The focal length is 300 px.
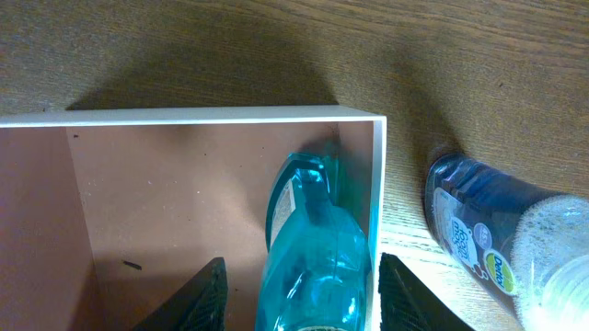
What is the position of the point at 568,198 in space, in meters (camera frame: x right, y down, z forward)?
(0.126, 0.015, 0.135)

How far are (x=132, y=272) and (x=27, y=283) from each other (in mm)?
78

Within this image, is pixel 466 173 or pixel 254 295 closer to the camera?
pixel 466 173

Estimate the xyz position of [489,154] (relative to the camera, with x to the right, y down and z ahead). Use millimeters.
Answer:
(151, -8, 227)

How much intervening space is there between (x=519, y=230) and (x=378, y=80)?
0.403ft

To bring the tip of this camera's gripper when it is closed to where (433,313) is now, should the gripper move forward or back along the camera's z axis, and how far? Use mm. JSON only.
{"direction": "back", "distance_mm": 34}

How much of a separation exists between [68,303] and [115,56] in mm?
168

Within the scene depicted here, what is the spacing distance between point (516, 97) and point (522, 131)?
2.7cm

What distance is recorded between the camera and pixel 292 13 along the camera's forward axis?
7.70 inches

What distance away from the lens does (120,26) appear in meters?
0.192

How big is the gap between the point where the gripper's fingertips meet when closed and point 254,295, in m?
0.171

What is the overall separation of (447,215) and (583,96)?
0.463 feet

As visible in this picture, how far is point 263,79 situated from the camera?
0.205m

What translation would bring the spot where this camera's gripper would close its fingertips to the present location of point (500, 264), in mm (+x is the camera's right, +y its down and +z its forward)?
(107, 16, 57)

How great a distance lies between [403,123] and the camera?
0.217 m

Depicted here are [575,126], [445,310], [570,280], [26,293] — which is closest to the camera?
[445,310]

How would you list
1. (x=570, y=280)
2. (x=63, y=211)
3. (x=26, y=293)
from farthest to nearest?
1. (x=63, y=211)
2. (x=26, y=293)
3. (x=570, y=280)

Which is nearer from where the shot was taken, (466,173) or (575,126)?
(466,173)

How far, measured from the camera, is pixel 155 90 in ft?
0.666

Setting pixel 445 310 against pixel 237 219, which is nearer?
pixel 445 310

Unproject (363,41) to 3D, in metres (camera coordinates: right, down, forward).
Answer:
(0.048, -0.083, 0.202)

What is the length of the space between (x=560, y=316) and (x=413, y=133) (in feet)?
0.426

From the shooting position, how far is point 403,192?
231 mm

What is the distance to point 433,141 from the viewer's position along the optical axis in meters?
0.222

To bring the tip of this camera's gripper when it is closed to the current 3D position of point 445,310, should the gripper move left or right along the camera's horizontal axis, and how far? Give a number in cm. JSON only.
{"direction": "right", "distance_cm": 3.3}

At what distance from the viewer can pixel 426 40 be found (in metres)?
0.204

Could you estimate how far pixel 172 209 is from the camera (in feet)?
0.736
